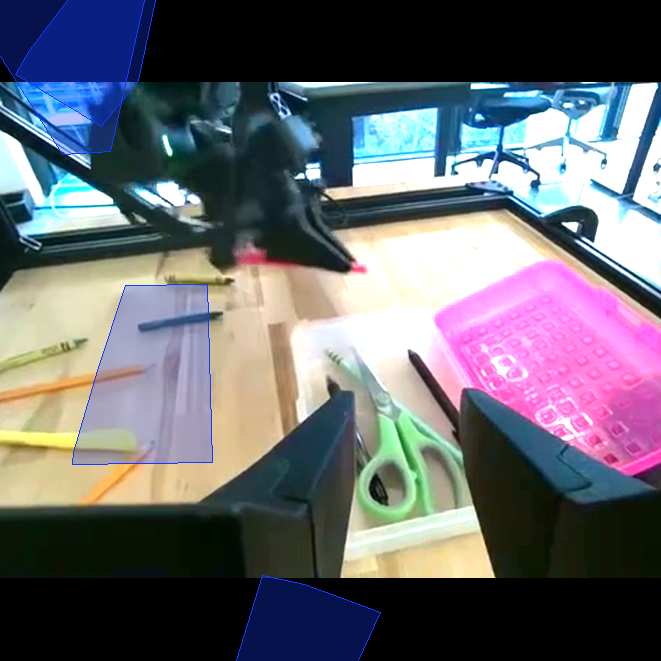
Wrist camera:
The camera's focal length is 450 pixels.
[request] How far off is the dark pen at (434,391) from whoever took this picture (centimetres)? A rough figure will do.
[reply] 38cm.
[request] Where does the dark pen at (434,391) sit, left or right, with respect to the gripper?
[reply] Right.
